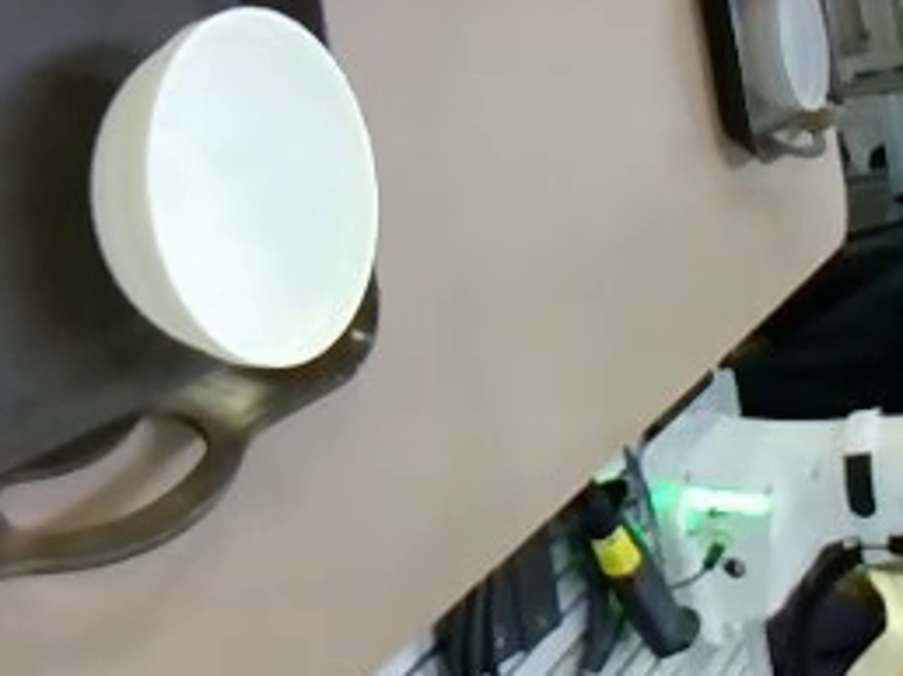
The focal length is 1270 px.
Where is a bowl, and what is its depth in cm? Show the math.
Position in the image: (236, 197)
Edge pixels: (234, 8), (234, 362)
Size in pixels = 362 − 8 = 354 px
True size ≈ 10.7 cm
Distance = focal length × true size ÷ size in pixels = 1270 × 10.7 ÷ 354 = 38.4 cm
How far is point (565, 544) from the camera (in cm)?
94.4
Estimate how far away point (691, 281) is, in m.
0.850
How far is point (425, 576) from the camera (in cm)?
54.9
